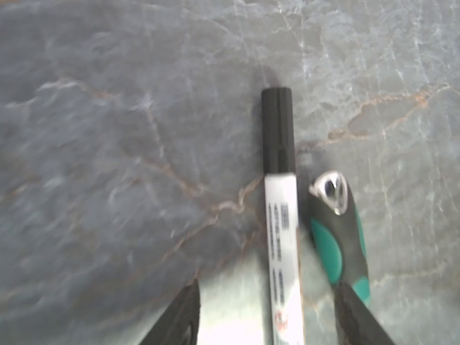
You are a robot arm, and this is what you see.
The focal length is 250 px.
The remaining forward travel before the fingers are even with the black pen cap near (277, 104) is 41 millimetres.
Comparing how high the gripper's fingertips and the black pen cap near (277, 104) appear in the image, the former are lower.
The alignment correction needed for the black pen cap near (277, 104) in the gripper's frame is 7 millimetres right and 60 millimetres up.
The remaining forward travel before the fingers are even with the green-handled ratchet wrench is 20 millimetres.
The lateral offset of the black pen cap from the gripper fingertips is 7 millimetres right.
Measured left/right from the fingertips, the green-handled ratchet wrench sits 33 millimetres right.
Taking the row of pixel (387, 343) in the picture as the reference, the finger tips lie above it.
